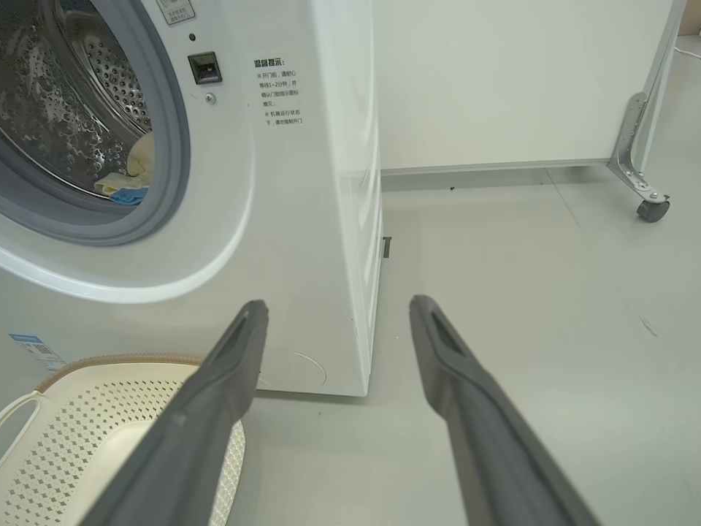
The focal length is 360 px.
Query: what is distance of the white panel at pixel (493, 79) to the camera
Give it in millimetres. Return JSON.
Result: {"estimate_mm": 835}
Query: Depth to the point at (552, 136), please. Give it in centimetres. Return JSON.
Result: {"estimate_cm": 91.0}
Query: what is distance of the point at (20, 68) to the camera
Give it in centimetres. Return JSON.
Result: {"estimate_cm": 49.9}
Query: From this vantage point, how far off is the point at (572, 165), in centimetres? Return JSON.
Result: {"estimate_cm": 95.9}
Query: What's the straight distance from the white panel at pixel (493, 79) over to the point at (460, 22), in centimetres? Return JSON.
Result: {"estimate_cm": 15.0}
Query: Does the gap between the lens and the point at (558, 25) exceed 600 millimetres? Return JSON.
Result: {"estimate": true}
